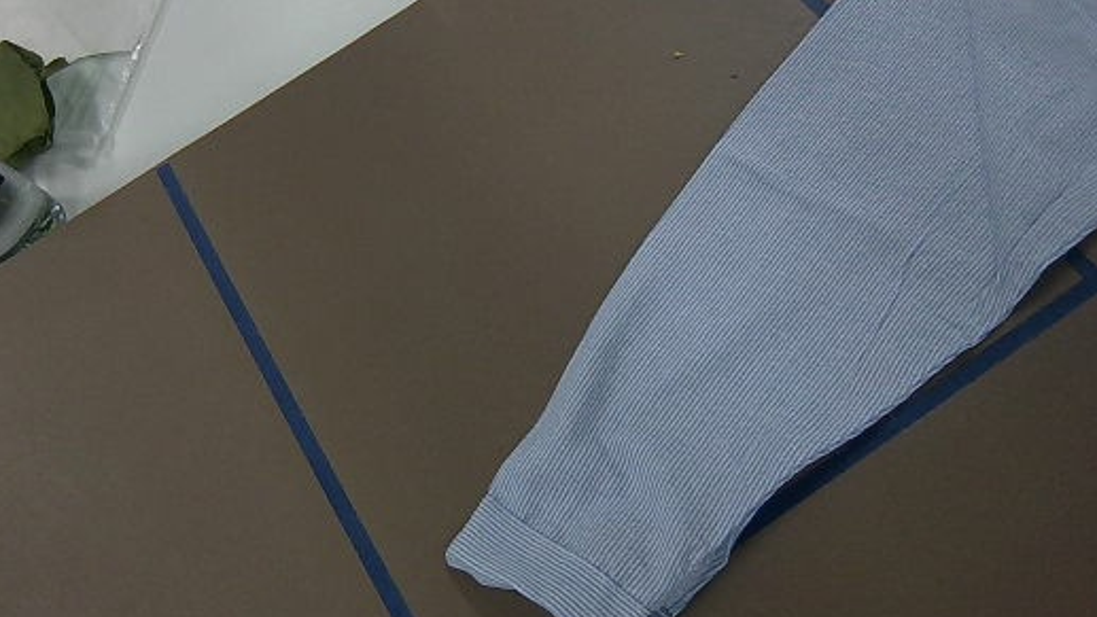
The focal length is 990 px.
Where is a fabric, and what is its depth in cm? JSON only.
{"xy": [1000, 83], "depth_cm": 57.0}
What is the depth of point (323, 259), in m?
0.605
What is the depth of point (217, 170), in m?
0.643
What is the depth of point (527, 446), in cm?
53.2
